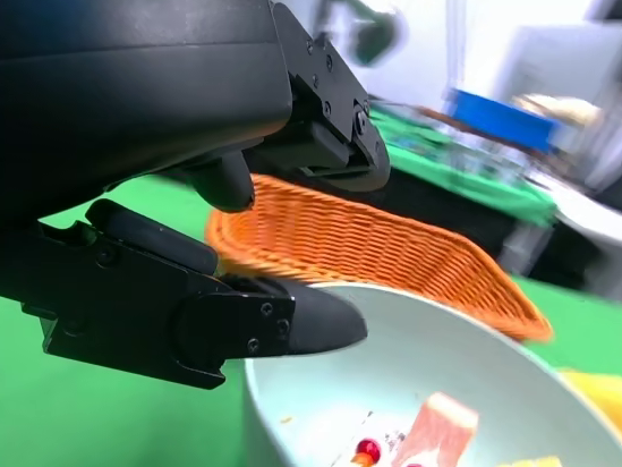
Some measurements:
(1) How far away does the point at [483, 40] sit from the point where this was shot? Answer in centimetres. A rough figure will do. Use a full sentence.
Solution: The z-distance from the camera to the point at [483, 40] is 169 centimeters.
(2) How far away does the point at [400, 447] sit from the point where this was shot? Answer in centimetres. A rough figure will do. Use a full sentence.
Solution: The z-distance from the camera to the point at [400, 447] is 22 centimeters.
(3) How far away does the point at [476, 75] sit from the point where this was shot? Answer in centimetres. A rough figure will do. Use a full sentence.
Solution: The z-distance from the camera to the point at [476, 75] is 175 centimeters.
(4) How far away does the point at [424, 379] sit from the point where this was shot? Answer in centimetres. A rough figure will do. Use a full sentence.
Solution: The z-distance from the camera to the point at [424, 379] is 28 centimeters.
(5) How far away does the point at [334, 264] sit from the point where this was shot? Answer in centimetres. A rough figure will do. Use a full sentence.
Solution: The z-distance from the camera to the point at [334, 264] is 44 centimeters.
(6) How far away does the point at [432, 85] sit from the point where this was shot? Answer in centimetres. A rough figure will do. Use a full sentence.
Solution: The z-distance from the camera to the point at [432, 85] is 182 centimeters.
